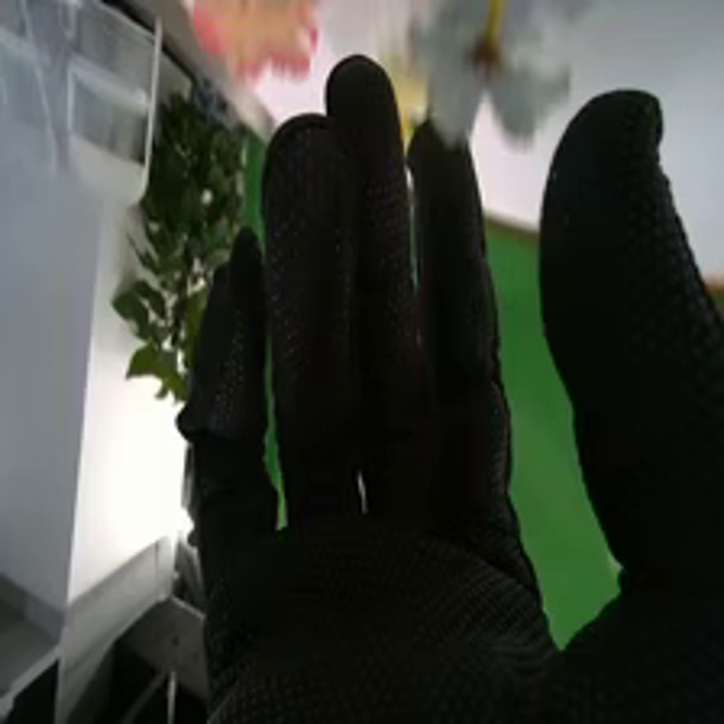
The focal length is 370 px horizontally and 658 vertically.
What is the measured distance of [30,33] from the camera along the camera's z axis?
216.4 centimetres

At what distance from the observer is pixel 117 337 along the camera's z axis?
8.243 feet

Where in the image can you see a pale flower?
(502, 66)

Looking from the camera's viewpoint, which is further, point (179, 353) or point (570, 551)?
point (179, 353)

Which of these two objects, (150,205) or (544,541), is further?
(150,205)

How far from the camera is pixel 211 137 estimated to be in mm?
2450

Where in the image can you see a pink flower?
[260, 33]

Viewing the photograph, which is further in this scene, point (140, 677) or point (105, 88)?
point (140, 677)

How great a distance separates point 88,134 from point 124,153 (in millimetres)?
190

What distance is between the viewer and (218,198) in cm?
254.3

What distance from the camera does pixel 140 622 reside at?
318.0 centimetres

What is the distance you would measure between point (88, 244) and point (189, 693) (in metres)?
1.987

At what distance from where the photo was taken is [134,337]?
2632mm

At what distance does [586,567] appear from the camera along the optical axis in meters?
1.054

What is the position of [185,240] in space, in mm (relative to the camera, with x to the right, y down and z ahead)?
(-1246, -463, 2522)

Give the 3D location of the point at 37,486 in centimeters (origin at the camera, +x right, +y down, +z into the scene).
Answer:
(-219.8, 47.9, 242.4)

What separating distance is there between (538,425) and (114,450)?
2845 millimetres

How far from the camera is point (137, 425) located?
2822mm

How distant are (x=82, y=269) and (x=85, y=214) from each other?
19.7cm
